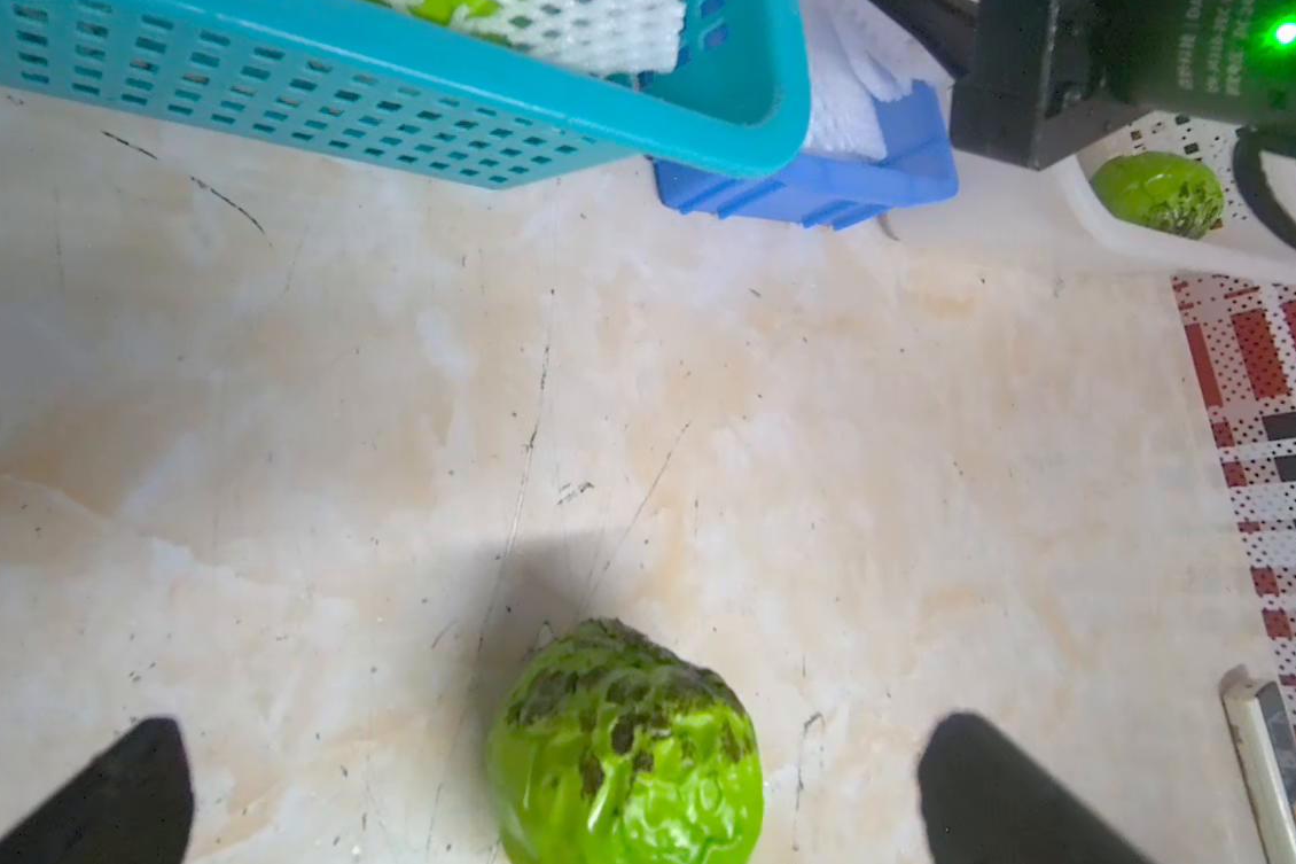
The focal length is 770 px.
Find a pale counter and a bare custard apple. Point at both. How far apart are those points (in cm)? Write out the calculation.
Pale counter: pixel (36, 415), depth: about 18.6 cm
Bare custard apple: pixel (625, 784), depth: about 18.1 cm
Difference in the image plane: about 16.2 cm
Depth difference = 18.6 - 18.1 = 0.5 cm
Distance = sqrt(difference in the image plane^2 + depth difference^2) = sqrt(16.2^2 + 0.5^2) = 16.2 cm
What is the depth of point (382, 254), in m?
0.246
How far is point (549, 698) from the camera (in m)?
0.199
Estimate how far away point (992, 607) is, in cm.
37.9
